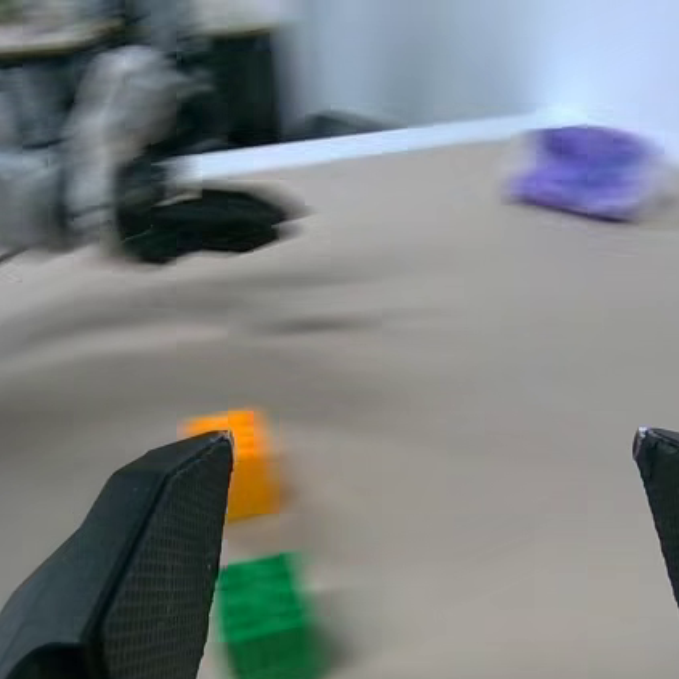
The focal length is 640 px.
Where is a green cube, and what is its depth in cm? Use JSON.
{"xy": [265, 626], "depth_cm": 18.2}
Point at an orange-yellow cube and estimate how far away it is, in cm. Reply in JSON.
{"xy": [256, 496], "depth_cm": 26.8}
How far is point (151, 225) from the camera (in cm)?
35.0
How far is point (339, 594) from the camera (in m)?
0.242
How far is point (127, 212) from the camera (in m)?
0.346
